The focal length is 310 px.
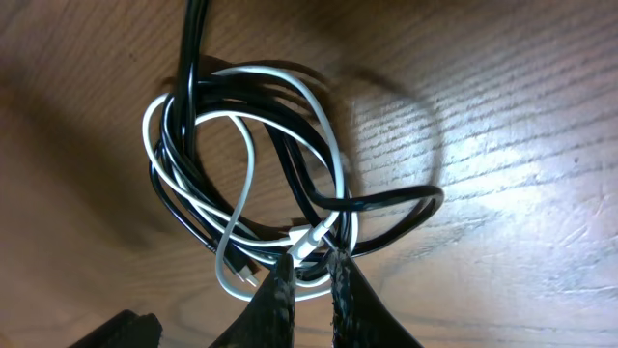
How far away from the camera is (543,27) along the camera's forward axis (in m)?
0.094

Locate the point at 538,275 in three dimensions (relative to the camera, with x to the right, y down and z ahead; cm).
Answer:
(10.4, 4.6, 13.9)

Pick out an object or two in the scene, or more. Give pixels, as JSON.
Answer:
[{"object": "white cable", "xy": [247, 174]}]

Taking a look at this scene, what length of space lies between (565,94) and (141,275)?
305mm

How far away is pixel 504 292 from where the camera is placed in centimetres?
15.0

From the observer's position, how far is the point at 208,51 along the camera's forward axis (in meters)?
0.135

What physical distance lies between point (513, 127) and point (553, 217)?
1.72 inches

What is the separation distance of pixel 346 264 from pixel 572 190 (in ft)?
0.306

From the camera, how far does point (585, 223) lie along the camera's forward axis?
4.73 inches

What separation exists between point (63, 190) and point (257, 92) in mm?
202

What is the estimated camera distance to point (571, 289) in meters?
0.137

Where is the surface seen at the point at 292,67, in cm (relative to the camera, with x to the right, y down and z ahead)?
(-0.6, -4.2, 12.6)

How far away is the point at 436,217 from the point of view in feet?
0.462

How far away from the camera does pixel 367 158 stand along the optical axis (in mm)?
137

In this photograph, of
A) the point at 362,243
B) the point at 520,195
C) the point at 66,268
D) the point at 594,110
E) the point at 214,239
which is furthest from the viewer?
the point at 66,268

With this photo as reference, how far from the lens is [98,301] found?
0.339m

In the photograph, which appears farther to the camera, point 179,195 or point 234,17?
point 179,195

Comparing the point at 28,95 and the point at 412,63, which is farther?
the point at 28,95
